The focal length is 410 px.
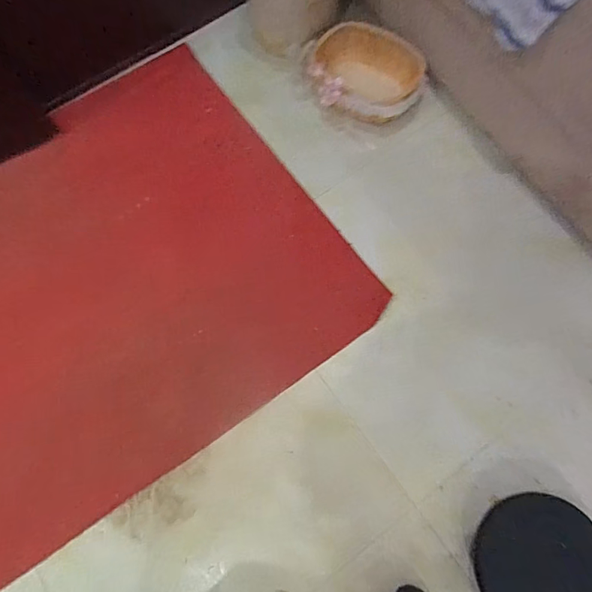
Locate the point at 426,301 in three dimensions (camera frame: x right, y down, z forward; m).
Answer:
(0.350, 0.015, 1.111)

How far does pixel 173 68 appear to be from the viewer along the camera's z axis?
1330 mm

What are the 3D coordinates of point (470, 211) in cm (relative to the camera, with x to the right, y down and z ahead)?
(48.7, -23.7, 115.7)

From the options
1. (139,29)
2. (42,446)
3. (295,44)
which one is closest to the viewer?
(42,446)

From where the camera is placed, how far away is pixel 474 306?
3.539ft

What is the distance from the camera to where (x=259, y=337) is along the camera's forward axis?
1.150m

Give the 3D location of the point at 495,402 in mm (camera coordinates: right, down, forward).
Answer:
(488, 262, 1013)

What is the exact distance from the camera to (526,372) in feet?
3.356

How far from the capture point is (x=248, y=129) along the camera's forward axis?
123.4 cm

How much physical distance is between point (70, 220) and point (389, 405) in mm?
1058

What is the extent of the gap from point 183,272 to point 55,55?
91.0 centimetres

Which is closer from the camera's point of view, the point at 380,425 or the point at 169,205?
the point at 380,425

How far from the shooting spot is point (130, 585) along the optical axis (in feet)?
3.053

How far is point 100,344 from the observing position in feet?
3.815

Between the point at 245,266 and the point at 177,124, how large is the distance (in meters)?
0.498

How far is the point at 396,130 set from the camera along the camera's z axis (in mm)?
1236

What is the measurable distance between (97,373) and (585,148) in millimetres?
1357

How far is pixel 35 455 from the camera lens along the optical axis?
1.078m

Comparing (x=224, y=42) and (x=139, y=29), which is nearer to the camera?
(x=224, y=42)

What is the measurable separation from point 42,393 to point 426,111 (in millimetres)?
1370

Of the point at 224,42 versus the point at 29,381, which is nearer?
the point at 29,381

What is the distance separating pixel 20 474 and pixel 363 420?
89.0 cm

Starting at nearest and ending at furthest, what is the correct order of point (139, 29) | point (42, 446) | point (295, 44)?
point (42, 446), point (295, 44), point (139, 29)
